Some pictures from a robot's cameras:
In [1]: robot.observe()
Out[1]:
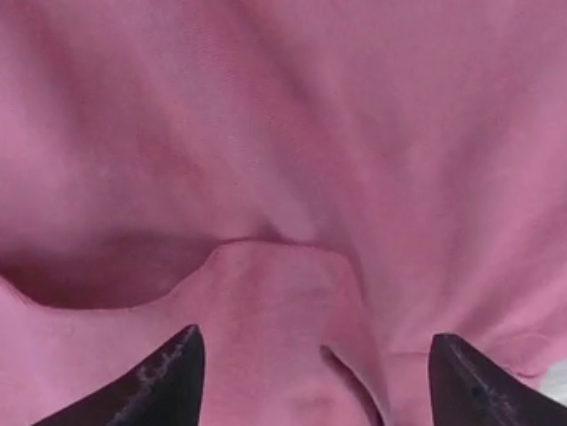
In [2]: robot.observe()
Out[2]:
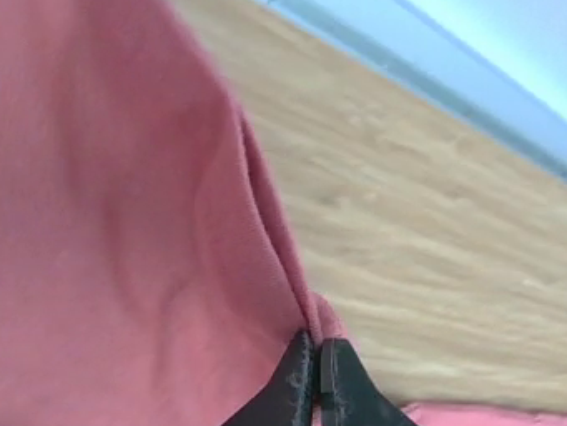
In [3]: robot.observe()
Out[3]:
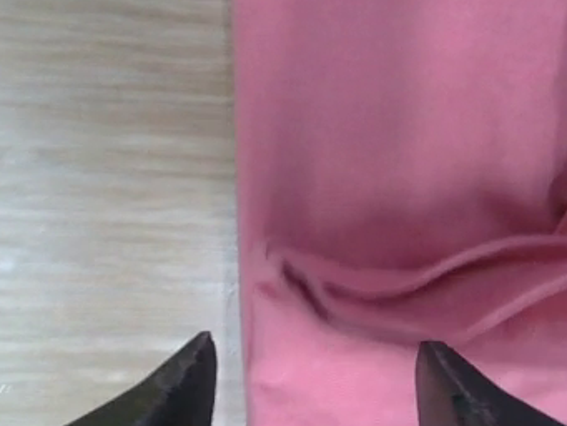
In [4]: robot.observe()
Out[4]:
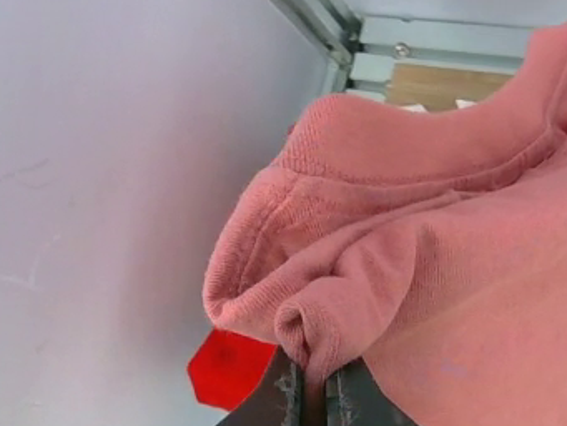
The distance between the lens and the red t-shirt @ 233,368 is 16.1 inches.
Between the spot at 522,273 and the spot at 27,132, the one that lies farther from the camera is the spot at 27,132.
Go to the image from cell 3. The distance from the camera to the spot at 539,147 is 7.9 inches.
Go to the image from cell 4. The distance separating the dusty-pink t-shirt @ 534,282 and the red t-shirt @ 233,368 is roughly 10.3 inches.
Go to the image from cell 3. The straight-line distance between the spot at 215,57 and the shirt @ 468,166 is 3.2 inches.
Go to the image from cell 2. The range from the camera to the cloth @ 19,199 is 6.8 inches.
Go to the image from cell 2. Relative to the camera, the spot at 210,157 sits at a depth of 7.4 inches.
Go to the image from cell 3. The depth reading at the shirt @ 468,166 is 7.9 inches.
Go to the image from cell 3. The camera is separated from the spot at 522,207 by 8.0 inches.
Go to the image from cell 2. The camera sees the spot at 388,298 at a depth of 10.4 inches.
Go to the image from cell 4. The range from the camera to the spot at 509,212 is 6.7 inches.
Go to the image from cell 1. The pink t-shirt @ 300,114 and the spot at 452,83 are 1.5 inches apart.
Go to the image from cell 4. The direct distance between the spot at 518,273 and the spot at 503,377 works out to 1.3 inches.
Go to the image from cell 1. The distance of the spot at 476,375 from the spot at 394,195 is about 2.6 inches.
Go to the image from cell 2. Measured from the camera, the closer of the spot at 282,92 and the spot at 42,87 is the spot at 42,87.
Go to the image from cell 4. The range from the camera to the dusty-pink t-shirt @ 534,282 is 7.1 inches.
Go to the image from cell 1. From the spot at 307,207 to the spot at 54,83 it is 2.7 inches.
